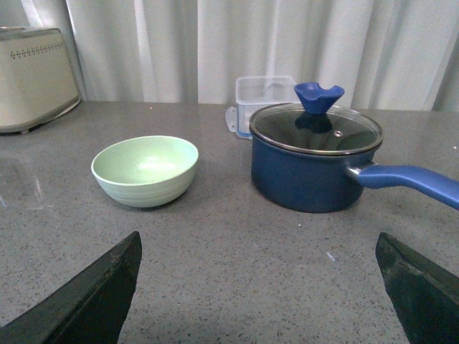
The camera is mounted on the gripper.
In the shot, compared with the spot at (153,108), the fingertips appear lower.
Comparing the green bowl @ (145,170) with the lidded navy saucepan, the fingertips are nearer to the lidded navy saucepan.
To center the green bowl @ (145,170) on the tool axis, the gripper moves 13.3 cm left and 13.4 cm down.
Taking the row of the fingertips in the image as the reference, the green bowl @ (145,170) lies above it.
